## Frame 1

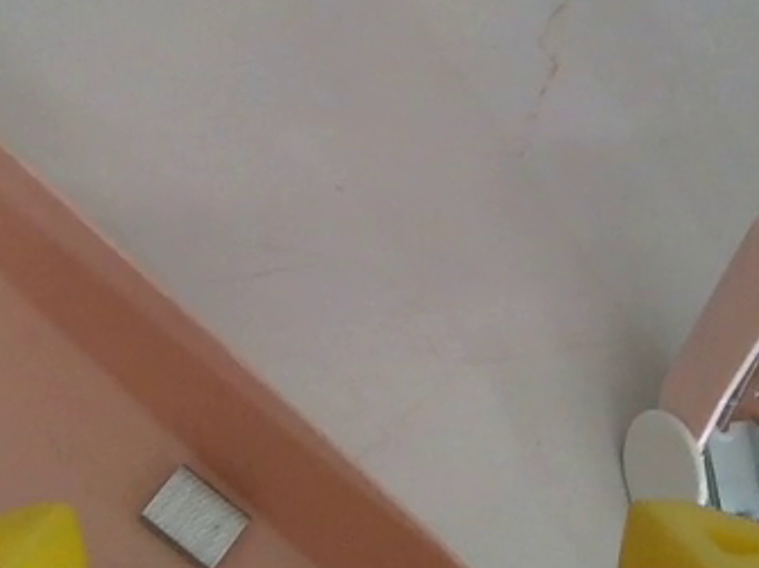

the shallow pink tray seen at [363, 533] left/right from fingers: 0.1 inches right
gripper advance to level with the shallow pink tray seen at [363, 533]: 1.7 inches
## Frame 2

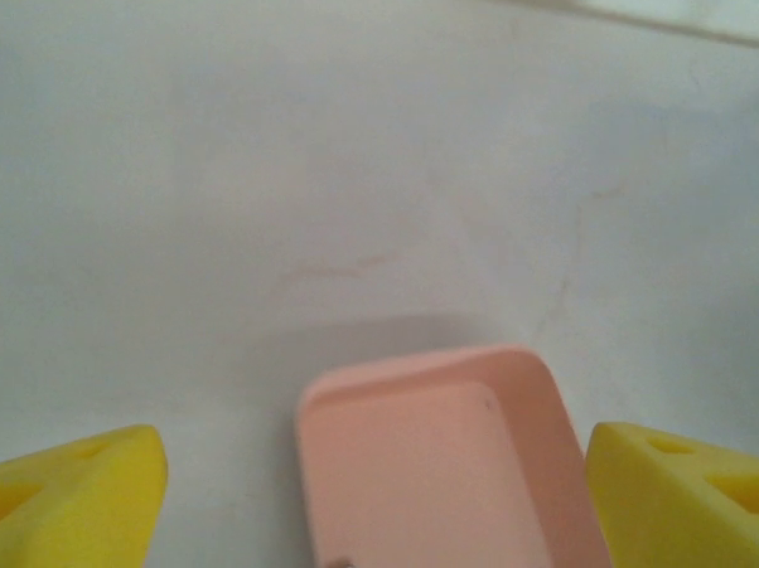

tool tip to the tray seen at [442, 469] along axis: 4.5 inches
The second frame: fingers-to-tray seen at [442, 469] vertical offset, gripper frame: 5.2 inches down
